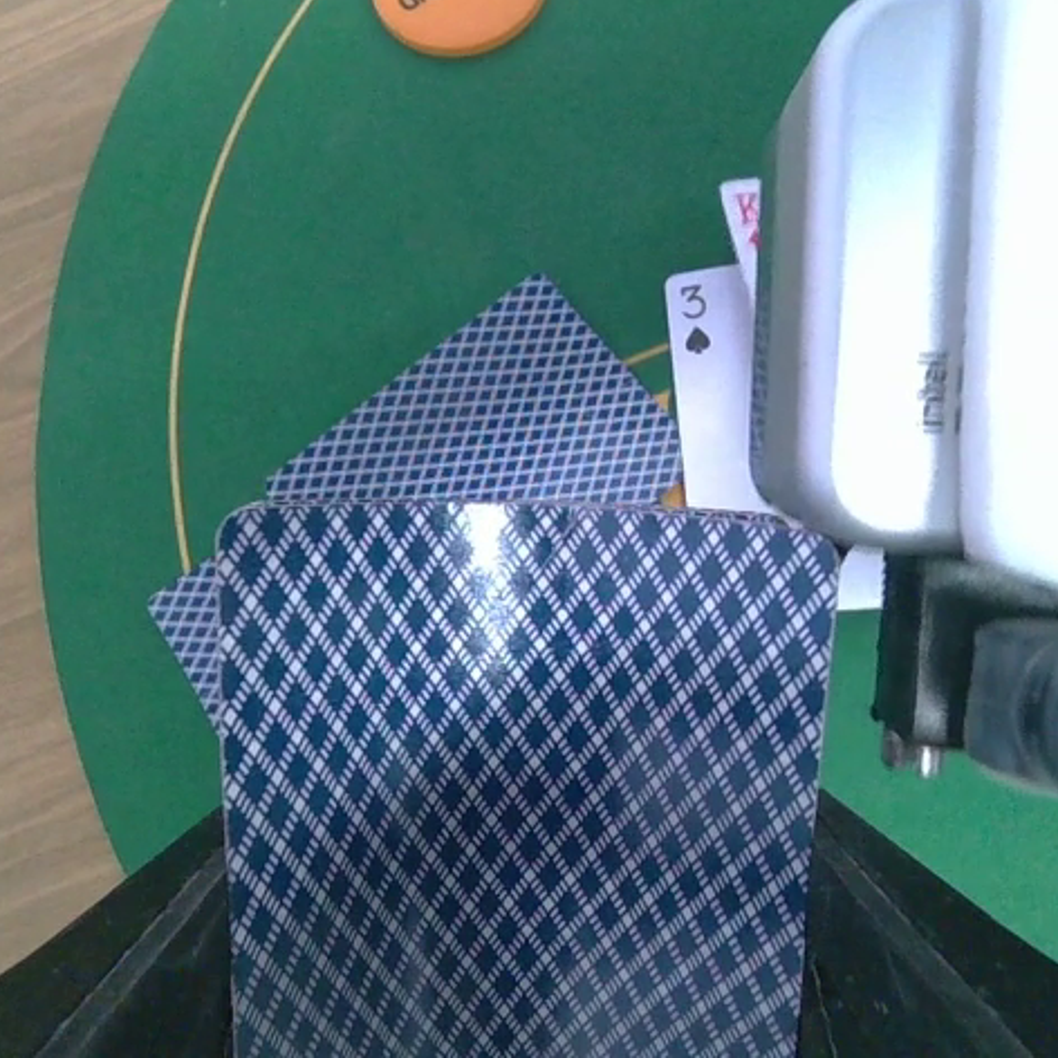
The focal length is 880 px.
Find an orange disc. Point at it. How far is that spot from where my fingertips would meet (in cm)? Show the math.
Where the fingertips would meet: pixel (528, 844), depth: about 9.5 cm
Orange disc: pixel (438, 16), depth: about 23.4 cm
Ahead = object depth - fingertip depth = 23.4 - 9.5 = 13.9 cm
Right of the fingertips: about -2.3 cm
Down from the fingertips: about -17.2 cm
Total distance = sqrt(ahead^2 + right^2 + down^2) = sqrt(13.9^2 + (-2.3)^2 + (-17.2)^2) = 22.2 cm
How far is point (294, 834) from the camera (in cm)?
8.1
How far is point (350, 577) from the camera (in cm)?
8.0
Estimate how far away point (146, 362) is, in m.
0.22
